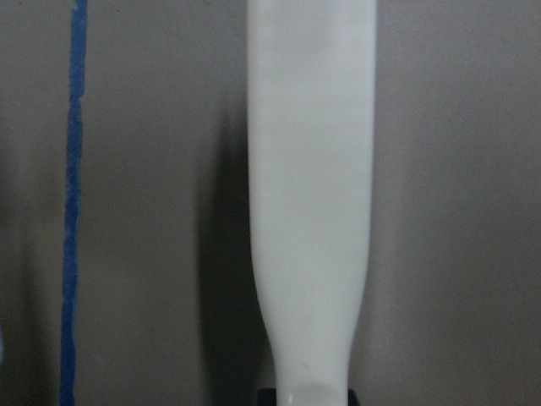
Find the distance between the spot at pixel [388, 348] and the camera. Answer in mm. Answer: 245 mm.
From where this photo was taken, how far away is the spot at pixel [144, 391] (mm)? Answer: 246 mm.
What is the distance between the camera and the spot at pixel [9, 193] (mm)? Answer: 247 mm.
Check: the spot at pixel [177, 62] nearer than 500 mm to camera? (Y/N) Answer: Y.
